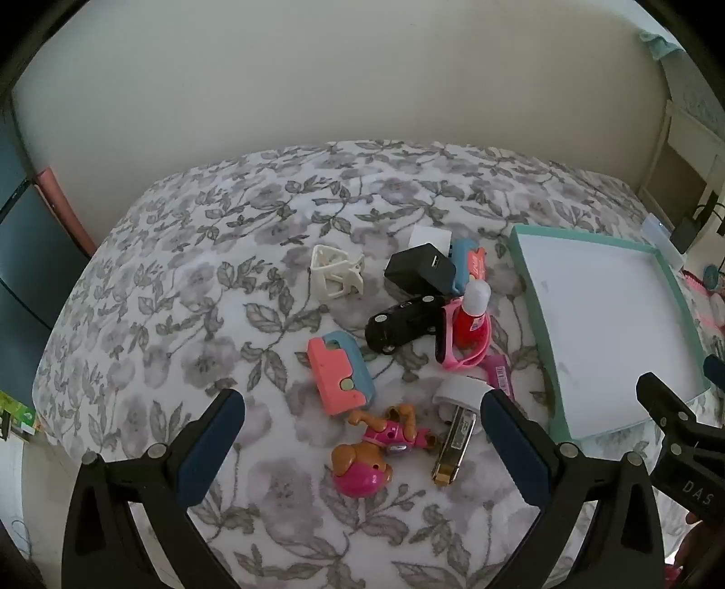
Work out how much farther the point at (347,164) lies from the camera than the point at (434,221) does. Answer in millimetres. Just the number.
108
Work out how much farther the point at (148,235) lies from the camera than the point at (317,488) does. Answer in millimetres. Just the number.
242
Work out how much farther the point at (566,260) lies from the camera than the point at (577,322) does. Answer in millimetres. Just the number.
43
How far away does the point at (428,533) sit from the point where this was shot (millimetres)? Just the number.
156
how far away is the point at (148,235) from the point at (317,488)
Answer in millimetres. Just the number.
547
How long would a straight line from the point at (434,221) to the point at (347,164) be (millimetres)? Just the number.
214
